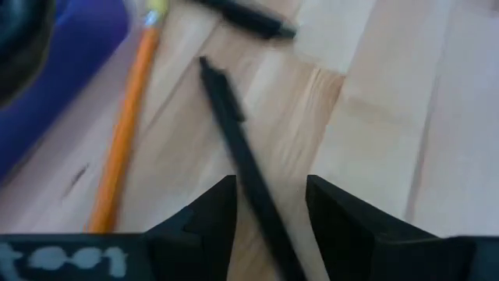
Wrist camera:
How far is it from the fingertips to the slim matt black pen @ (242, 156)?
0.019 m
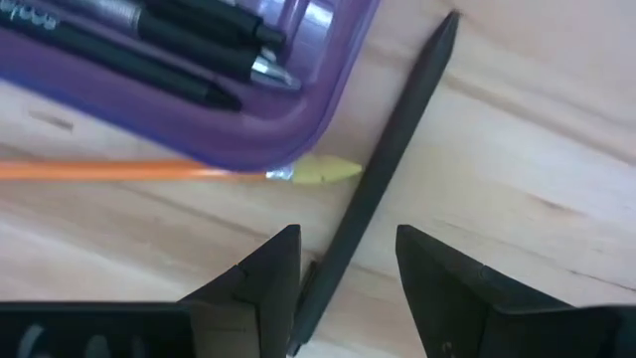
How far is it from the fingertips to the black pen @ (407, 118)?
0.046 m
